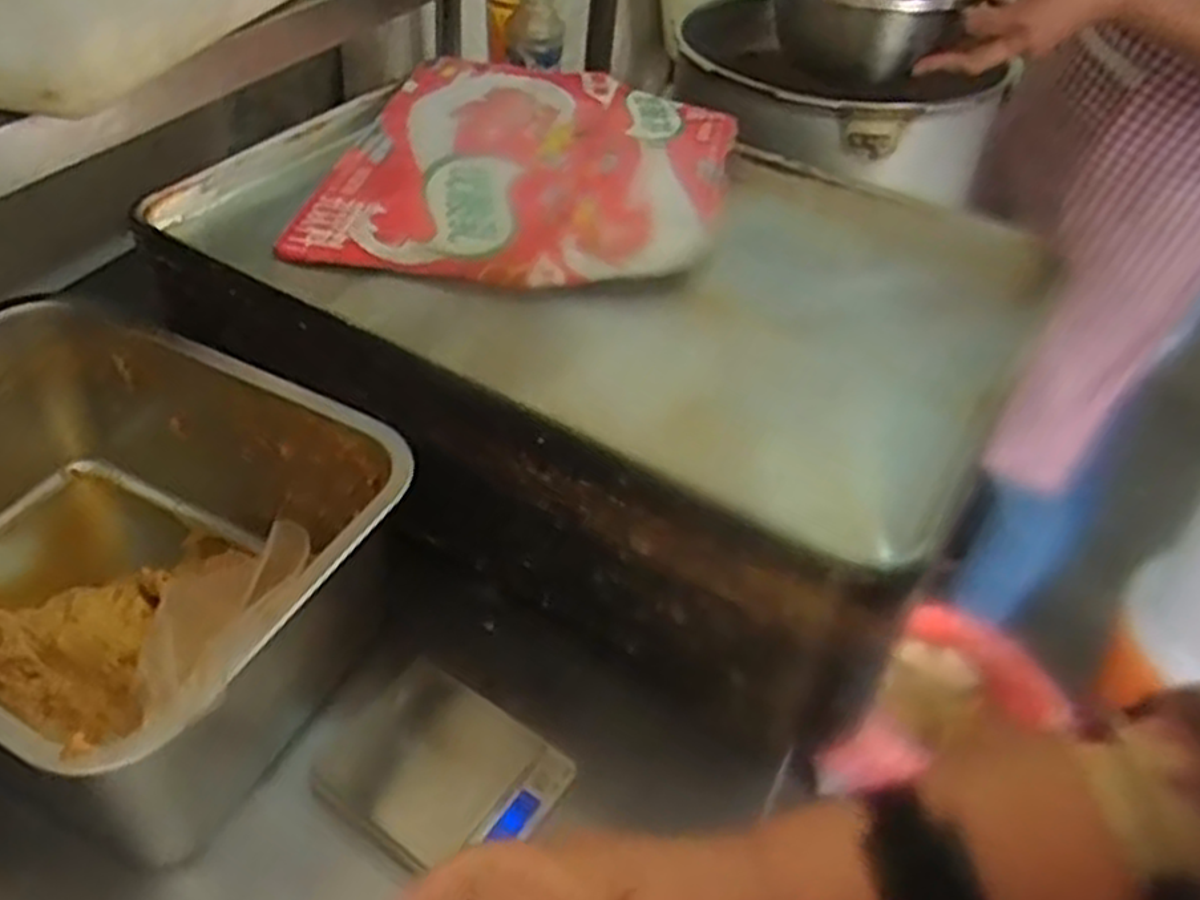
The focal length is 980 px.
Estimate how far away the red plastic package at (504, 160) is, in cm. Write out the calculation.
Opposite edges: (331, 166), (721, 213)
True size ≈ 33.0 cm
Size in pixels = √((721 − 331)² + (213 − 166)²) = 393 px
Distance = focal length × true size / size in pixels = 980 × 33.0 / 393 = 82.3 cm
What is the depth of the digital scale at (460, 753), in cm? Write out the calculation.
Opposite edges: (367, 703), (527, 836)
True size ≈ 12.2 cm
Size in pixels = √((527 − 367)² + (836 − 703)²) = 208 px
Distance = focal length × true size / size in pixels = 980 × 12.2 / 208 = 57.5 cm
